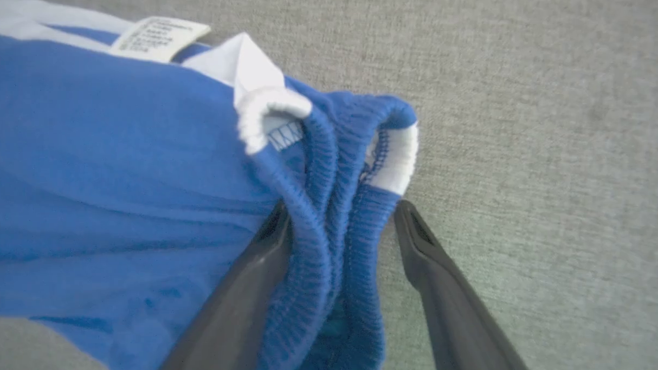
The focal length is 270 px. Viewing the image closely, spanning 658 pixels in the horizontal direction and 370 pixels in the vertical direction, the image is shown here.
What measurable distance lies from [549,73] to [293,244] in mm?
106

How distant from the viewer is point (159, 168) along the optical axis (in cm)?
9.3

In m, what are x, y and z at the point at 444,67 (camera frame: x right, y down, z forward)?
(0.041, -0.042, 0.093)

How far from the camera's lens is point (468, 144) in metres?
0.092

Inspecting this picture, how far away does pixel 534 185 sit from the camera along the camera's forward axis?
0.293ft

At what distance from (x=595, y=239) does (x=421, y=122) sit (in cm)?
7.2

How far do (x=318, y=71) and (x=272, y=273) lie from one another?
0.235ft

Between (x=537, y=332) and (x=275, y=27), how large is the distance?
146 millimetres

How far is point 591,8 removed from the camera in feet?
0.285

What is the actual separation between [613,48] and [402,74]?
0.074m

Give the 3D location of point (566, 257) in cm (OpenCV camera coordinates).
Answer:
(8.2, 2.5, 8.9)

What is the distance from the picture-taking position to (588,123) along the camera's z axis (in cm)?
8.7

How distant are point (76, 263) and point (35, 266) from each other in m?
0.019

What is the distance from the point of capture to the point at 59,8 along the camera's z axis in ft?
0.354

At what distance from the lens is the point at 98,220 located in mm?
99

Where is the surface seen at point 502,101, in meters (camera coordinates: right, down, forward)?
(0.060, -0.029, 0.090)

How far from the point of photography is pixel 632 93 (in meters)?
0.085

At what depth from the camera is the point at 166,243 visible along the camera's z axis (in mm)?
102
